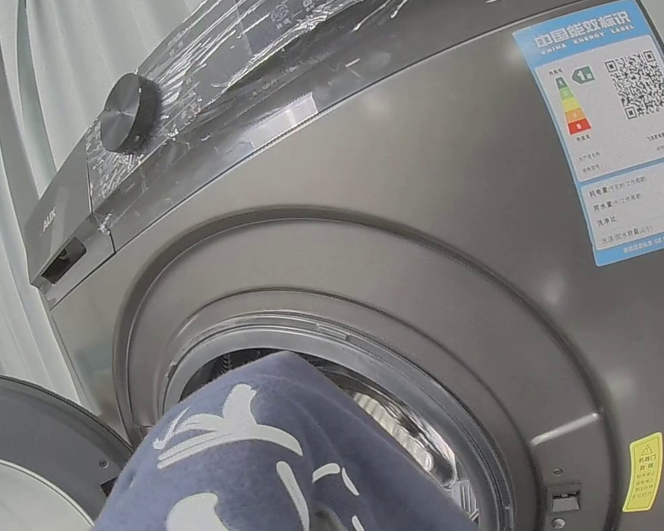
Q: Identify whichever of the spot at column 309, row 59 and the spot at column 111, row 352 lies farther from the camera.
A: The more distant is the spot at column 111, row 352.
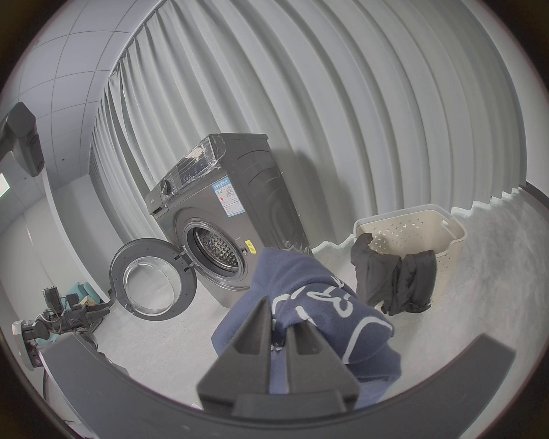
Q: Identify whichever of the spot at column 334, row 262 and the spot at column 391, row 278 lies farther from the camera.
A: The more distant is the spot at column 334, row 262.
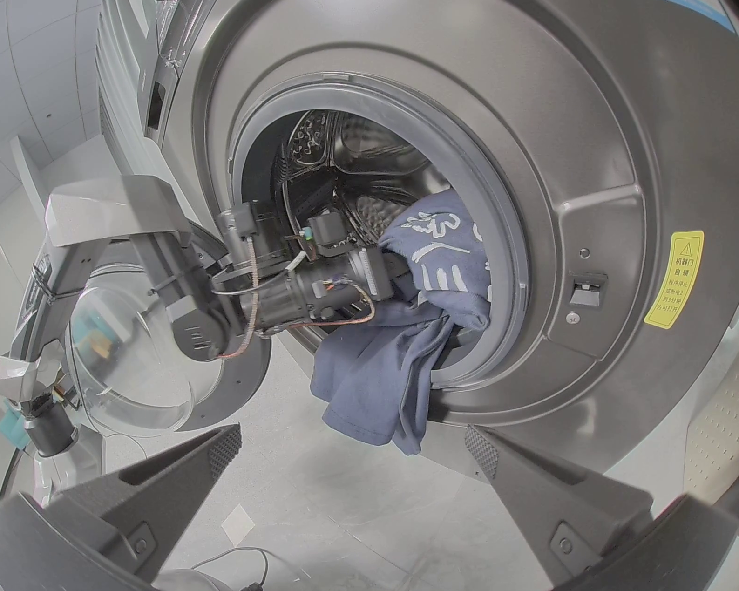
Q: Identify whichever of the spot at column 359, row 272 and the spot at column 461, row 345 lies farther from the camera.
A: The more distant is the spot at column 461, row 345.
